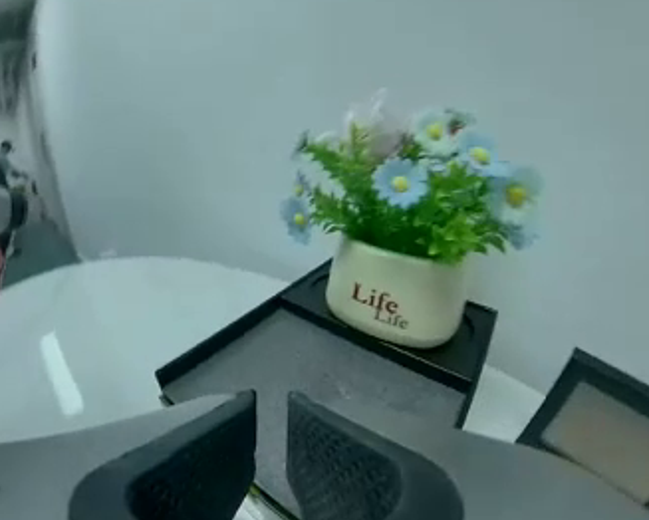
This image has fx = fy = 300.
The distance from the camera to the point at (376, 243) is 23.2cm.
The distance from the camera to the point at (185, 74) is 50.2cm.
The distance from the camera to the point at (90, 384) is 25.9cm.
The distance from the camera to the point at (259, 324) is 29.3cm.
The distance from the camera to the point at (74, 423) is 21.2cm.
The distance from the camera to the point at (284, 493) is 15.2cm.
